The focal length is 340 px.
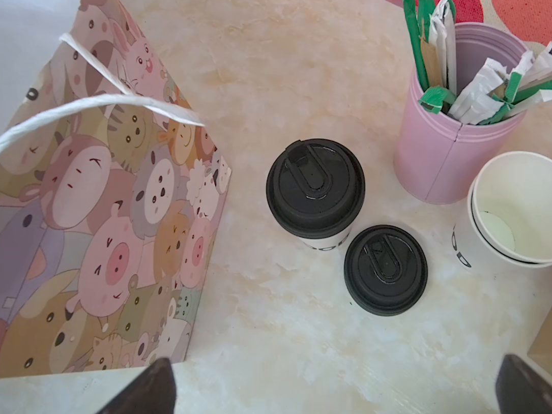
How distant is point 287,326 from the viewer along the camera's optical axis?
1.236 ft

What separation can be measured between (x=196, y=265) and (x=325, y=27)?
375mm

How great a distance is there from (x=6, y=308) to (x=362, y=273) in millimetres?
268

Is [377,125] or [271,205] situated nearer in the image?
[271,205]

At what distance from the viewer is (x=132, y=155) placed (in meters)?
0.247

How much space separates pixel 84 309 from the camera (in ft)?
0.761

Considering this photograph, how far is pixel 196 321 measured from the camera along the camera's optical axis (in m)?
0.401

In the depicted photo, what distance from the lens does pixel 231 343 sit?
384mm

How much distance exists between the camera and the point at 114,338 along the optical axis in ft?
0.871

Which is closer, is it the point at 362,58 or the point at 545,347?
the point at 545,347

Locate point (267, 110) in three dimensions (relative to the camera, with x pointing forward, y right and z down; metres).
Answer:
(0.476, -0.008, -0.127)

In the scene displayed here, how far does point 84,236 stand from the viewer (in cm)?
22.1

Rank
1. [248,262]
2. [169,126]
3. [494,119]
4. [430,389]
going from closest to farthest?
[494,119], [169,126], [430,389], [248,262]

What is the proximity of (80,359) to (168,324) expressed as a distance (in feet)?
0.340

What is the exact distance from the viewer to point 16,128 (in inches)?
6.62

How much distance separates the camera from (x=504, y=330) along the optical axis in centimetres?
32.5

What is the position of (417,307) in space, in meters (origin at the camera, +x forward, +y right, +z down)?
(0.352, 0.152, 0.100)

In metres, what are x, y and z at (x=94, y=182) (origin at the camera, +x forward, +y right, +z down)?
(0.221, -0.103, -0.014)

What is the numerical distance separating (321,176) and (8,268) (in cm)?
19.9

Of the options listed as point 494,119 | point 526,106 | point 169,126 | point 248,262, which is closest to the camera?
point 526,106

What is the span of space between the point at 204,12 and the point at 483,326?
22.69 inches

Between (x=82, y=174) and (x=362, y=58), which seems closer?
(x=82, y=174)

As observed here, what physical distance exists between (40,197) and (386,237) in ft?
0.942
